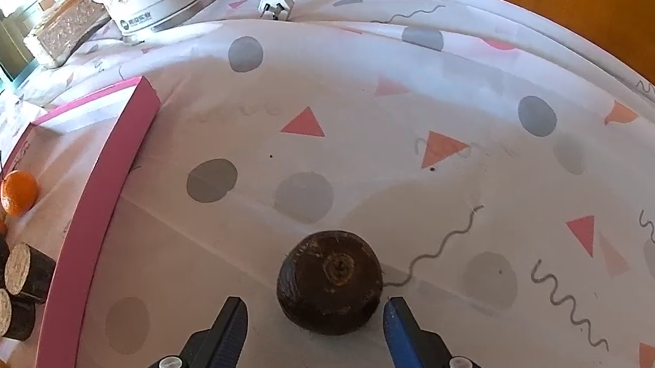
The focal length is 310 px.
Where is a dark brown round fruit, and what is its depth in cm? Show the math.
Pixel: (331, 279)
Edge pixels: (318, 332), (343, 231)
Size in the image = √((343 − 318)² + (332 − 231)²) = 104 px
True size ≈ 4.2 cm
Distance = focal length × true size / size in the image = 310 × 4.2 / 104 = 12.5 cm
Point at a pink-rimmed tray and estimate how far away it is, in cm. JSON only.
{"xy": [79, 150], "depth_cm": 21.3}
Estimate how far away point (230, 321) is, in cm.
10.0
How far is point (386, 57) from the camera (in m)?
0.194
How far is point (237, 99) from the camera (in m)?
0.205
